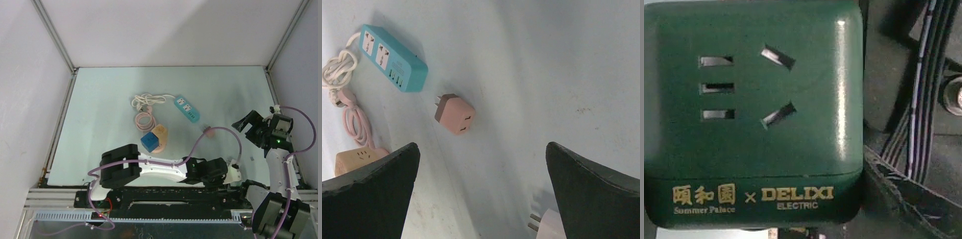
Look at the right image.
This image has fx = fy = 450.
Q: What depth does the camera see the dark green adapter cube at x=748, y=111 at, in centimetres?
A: 10.5
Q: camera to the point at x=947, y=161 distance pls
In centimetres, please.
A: 16.8
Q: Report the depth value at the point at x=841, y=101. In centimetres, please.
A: 10.7
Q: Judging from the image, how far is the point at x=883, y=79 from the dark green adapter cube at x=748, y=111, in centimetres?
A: 6.4
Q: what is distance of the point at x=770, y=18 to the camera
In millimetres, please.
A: 103
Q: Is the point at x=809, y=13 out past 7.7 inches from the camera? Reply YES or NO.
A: NO
